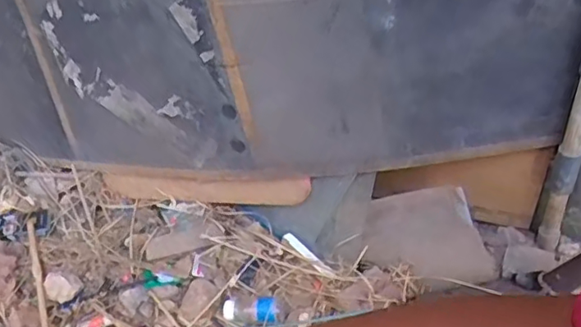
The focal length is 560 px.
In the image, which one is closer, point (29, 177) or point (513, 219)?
point (513, 219)

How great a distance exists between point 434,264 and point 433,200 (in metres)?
0.115

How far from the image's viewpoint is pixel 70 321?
0.959 meters

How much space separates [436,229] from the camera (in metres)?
0.951

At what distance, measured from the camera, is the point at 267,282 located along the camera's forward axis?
38.00 inches

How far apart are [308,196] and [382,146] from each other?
0.159 meters

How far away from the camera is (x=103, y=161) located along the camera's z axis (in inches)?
44.20

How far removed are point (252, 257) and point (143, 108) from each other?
0.323 meters

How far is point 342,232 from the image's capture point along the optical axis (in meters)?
0.972

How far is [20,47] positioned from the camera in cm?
109.1

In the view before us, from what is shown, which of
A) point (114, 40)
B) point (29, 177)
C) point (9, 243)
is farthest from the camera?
point (29, 177)

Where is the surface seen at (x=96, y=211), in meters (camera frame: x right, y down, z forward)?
(-0.381, 0.094, 1.104)

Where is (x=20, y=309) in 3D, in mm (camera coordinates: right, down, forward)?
(-460, 248, 959)

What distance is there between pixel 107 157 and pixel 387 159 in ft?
1.824

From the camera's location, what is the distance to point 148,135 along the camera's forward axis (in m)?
1.016

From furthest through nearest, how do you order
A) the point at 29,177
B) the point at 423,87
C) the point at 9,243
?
the point at 29,177
the point at 9,243
the point at 423,87

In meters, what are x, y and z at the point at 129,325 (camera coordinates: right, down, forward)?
(-0.269, 0.271, 0.940)

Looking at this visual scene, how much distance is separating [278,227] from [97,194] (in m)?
0.381

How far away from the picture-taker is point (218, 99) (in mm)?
891

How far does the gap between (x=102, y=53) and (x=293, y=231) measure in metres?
0.456

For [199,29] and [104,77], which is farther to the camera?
[104,77]

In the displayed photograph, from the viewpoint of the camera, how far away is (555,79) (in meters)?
0.838
